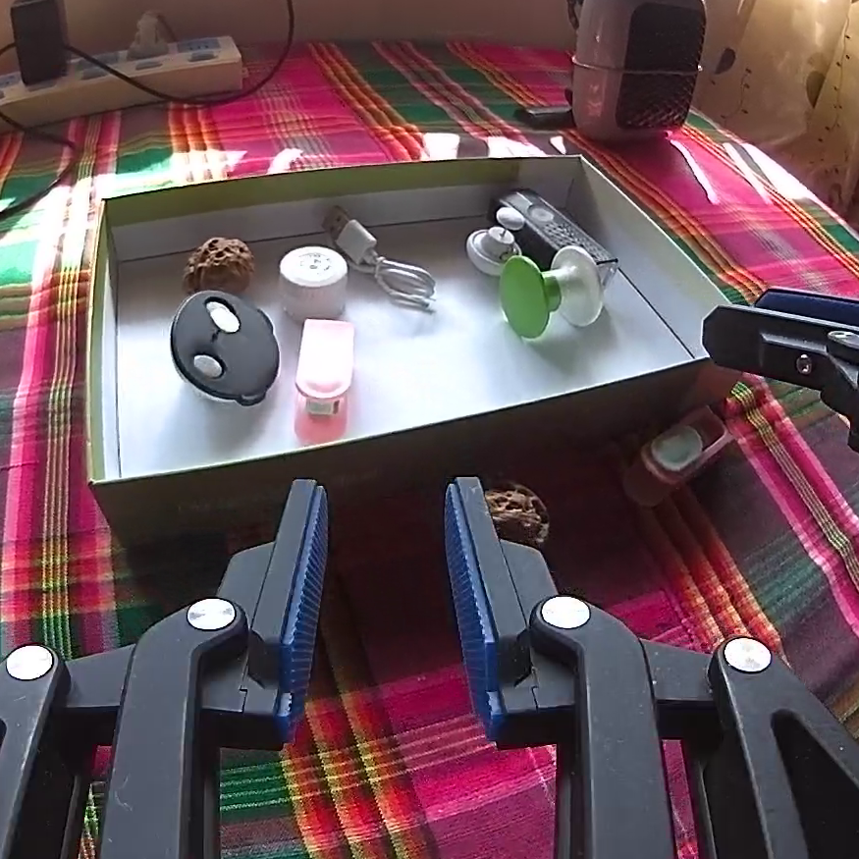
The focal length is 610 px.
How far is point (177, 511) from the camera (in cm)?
15.6
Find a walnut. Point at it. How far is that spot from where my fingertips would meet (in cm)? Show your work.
Where the fingertips would meet: pixel (381, 500), depth ≈ 13.1 cm
Walnut: pixel (222, 263), depth ≈ 22.6 cm
Forward = object depth - fingertip depth = 22.6 - 13.1 = 9.5 cm
Right of the fingertips ≈ -6.1 cm
Down from the fingertips ≈ -6.5 cm
Straight-line distance = sqrt(forward^2 + right^2 + down^2) = sqrt(9.5^2 + (-6.1)^2 + (-6.5)^2) = 13.0 cm
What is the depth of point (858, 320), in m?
0.149
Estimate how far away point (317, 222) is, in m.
0.278
